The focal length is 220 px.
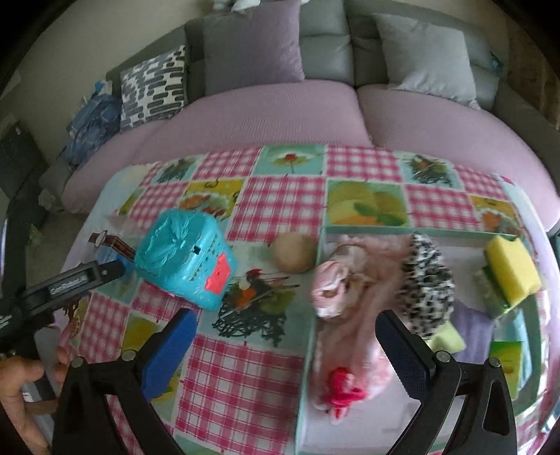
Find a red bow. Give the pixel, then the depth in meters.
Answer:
(343, 389), 0.132 meters

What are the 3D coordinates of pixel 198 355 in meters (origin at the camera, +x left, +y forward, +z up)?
(0.093, 0.201, -0.118)

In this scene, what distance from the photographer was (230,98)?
23.87 inches

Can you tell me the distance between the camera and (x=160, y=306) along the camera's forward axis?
0.24m

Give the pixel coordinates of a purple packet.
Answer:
[473,333]

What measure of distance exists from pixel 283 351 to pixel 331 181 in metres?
0.24

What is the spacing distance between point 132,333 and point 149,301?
0.05m

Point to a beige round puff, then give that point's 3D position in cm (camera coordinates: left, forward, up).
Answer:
[293, 252], at (-1.0, 23.3, -0.6)

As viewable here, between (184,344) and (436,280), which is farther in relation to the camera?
(436,280)

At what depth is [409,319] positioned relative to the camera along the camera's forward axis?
0.418ft

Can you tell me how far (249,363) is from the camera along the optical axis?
191 mm

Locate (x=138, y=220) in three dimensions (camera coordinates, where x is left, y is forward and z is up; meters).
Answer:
(0.274, 0.335, 0.050)

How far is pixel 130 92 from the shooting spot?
633 millimetres

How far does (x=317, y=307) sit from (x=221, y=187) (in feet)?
0.88

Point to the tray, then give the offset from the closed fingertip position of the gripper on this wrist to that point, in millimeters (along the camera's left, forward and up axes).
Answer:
[403, 232], offset (-128, 79, 52)

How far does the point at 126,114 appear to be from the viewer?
689mm

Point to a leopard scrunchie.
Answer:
(425,280)

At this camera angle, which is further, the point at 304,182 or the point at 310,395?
the point at 304,182

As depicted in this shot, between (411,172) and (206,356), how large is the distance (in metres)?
0.39

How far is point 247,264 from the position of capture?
0.26 meters

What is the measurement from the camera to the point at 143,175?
42.5cm

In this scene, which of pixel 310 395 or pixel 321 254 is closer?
pixel 310 395

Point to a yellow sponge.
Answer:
(513,270)
